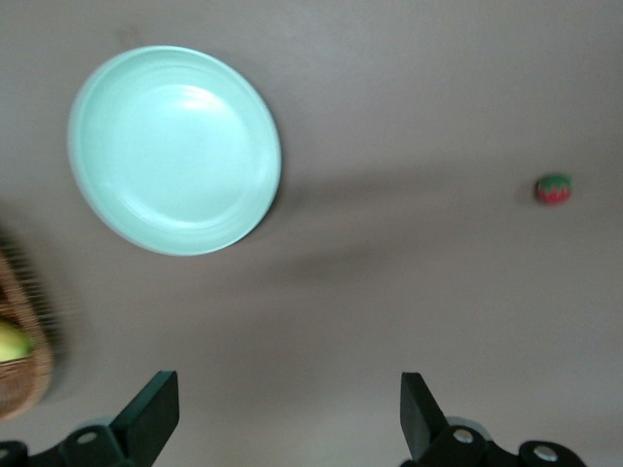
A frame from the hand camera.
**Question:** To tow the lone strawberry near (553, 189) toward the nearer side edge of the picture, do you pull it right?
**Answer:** yes

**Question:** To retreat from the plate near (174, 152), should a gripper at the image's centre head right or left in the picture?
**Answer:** right

